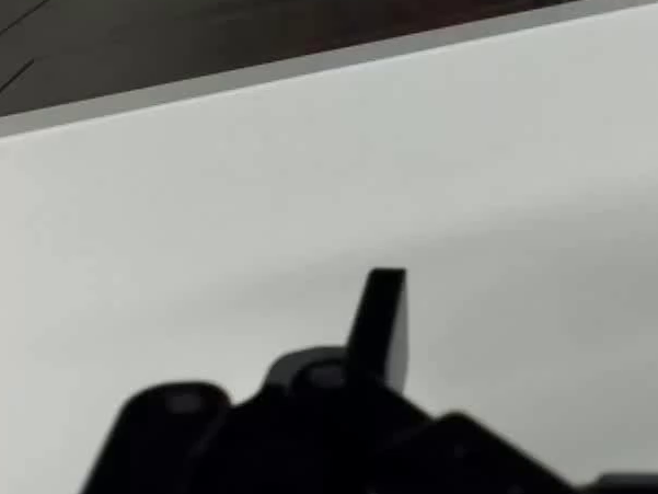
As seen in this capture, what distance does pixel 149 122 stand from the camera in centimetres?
39.3

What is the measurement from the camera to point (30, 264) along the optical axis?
0.423 metres

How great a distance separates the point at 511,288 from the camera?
1.479 feet

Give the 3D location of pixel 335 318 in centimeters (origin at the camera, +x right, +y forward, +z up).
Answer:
(0.5, 45.2, -3.9)

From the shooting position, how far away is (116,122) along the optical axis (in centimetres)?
39.3

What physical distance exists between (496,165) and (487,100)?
0.122ft

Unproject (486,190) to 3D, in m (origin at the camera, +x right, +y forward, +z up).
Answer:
(0.084, 0.421, 0.030)

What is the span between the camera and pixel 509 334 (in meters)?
0.465

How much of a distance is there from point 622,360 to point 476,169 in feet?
0.550

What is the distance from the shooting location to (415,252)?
0.435 m

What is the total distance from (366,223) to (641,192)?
15.5cm

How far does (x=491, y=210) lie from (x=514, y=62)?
82 millimetres

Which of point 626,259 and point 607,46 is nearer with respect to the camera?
point 607,46

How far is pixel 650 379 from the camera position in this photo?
0.490 meters

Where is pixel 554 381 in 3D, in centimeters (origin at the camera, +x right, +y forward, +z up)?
(13.9, 48.4, -8.4)

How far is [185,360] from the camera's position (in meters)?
0.457

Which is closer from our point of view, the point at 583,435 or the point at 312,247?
the point at 312,247

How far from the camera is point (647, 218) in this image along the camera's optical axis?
0.436m

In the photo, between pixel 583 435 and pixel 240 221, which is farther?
pixel 583 435

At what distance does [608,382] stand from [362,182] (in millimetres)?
210

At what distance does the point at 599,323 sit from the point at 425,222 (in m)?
0.132
